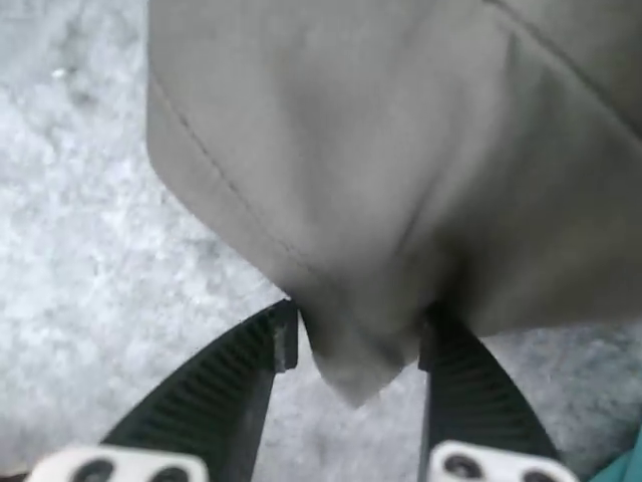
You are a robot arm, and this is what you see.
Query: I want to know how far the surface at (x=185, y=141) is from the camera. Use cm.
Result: Roughly 10 centimetres from the viewpoint.
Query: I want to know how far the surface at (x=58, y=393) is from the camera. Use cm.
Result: Roughly 15 centimetres from the viewpoint.
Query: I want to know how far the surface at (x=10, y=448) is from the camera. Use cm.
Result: Roughly 16 centimetres from the viewpoint.
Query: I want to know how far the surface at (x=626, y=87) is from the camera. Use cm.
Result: Roughly 9 centimetres from the viewpoint.
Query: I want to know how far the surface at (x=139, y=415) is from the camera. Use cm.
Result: Roughly 8 centimetres from the viewpoint.
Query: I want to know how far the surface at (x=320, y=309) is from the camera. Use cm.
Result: Roughly 12 centimetres from the viewpoint.
